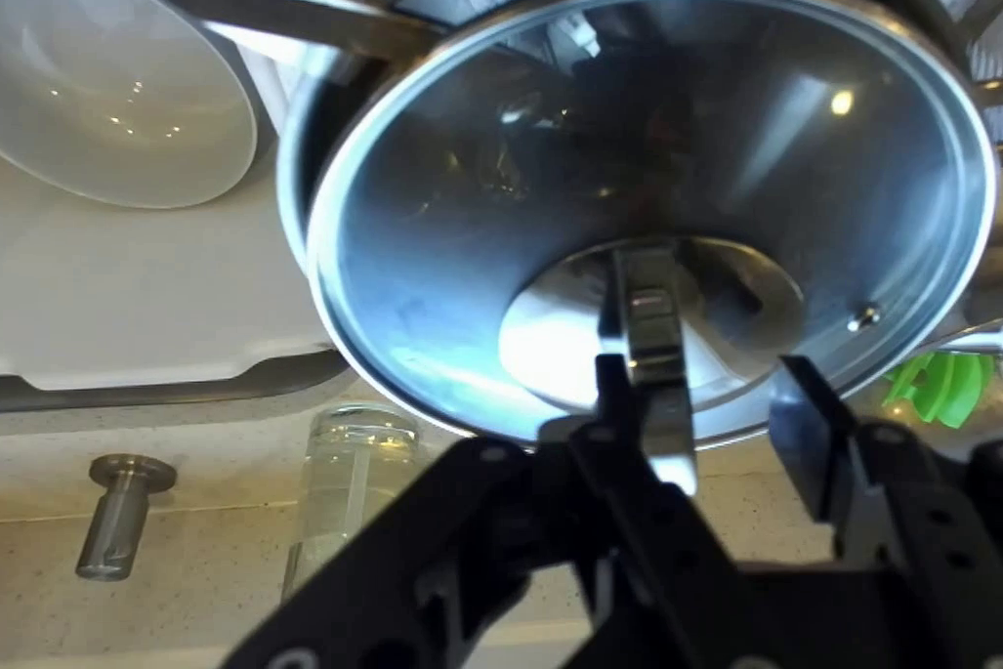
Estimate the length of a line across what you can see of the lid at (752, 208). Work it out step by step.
True span ~ 15.6 cm
Endpoints: (315, 199), (991, 214)
Span in the image = sqrt((991 - 315)**2 + (214 - 199)**2) = 676 px
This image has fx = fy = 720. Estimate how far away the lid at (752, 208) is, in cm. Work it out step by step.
Distance = focal length * true span / span in the image = 720 * 15.6 / 676 = 16.6 cm
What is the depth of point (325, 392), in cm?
43.6
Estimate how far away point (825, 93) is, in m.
0.15
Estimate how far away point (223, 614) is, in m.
0.49
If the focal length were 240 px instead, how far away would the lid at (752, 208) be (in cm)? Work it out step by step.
Distance = focal length * true span / span in the image = 240 * 15.6 / 676 = 5.5 cm
